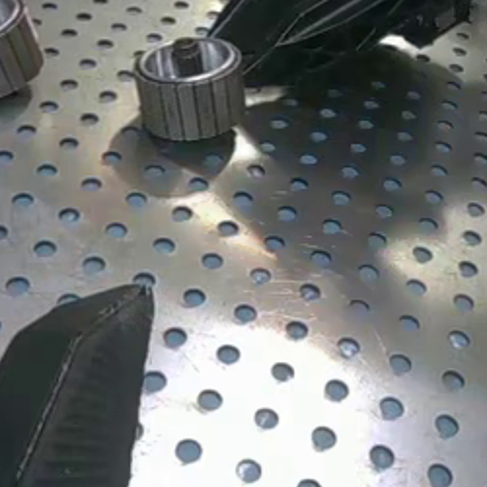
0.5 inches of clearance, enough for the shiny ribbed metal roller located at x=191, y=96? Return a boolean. false
